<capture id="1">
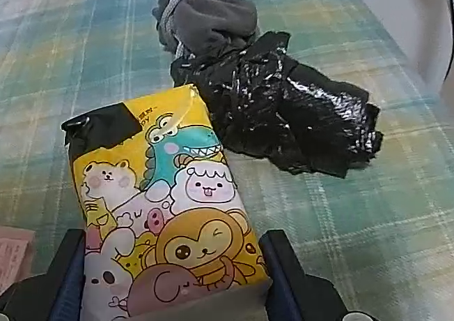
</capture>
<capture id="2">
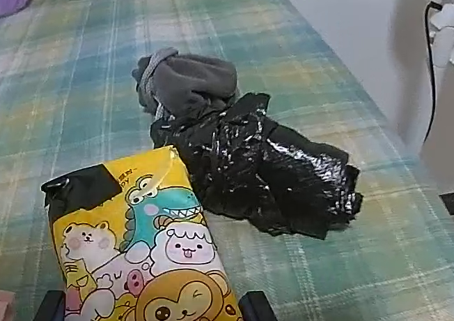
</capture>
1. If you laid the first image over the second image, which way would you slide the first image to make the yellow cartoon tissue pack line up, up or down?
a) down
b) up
a
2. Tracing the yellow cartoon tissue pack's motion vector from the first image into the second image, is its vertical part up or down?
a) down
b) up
a
